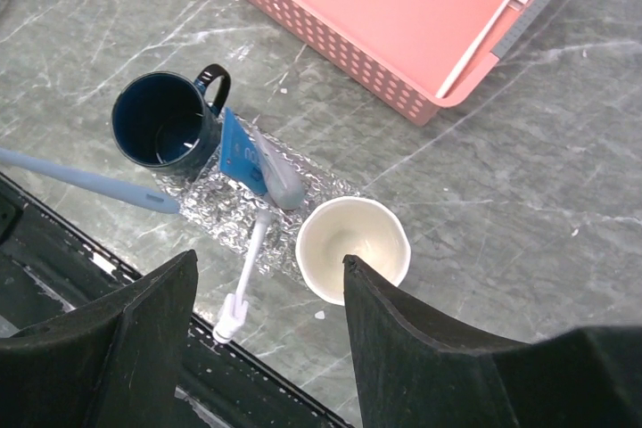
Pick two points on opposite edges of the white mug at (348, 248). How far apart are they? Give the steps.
Actual size ≈ 8.2 cm
Edges: (298, 266), (403, 229)
Size in the image = √((403 − 298)² + (266 − 229)²) = 111 px
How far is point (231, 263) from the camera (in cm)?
41.2
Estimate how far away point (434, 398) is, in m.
0.06
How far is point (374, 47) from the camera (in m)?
0.42
